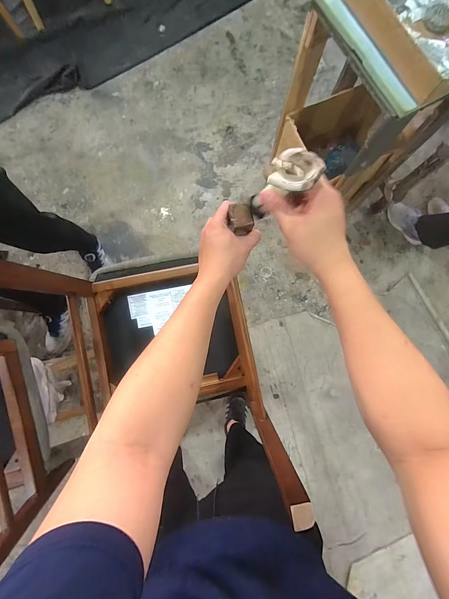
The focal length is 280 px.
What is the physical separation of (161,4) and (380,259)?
77.31 inches

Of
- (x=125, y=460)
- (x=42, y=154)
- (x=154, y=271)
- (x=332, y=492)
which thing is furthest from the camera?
(x=42, y=154)

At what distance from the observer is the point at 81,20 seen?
1.640 meters

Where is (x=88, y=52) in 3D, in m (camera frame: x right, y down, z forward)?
(-0.780, -1.421, 1.609)

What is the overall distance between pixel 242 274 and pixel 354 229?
25.30 inches

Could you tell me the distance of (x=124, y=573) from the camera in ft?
0.648

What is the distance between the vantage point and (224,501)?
2.199 ft

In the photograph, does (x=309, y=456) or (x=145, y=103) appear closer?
(x=309, y=456)

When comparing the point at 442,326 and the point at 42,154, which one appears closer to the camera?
the point at 442,326

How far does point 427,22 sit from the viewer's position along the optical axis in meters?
0.668

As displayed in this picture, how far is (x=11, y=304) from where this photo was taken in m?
1.205

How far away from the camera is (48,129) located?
161.7 cm

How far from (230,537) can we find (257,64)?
2.103m

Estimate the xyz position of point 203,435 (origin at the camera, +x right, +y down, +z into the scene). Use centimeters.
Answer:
(-10.1, 65.0, 133.7)

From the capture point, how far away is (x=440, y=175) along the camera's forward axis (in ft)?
5.138

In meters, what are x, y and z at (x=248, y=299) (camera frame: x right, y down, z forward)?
(0.126, -0.001, 1.450)

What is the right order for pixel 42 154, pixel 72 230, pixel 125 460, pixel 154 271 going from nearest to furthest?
pixel 125 460, pixel 154 271, pixel 72 230, pixel 42 154

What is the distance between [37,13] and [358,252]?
2.270 meters

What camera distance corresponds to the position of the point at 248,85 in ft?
5.253

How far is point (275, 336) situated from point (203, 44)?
1.733m

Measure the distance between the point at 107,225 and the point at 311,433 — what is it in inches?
59.61

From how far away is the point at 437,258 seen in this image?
4.856 feet

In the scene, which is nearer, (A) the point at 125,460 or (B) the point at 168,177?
(A) the point at 125,460
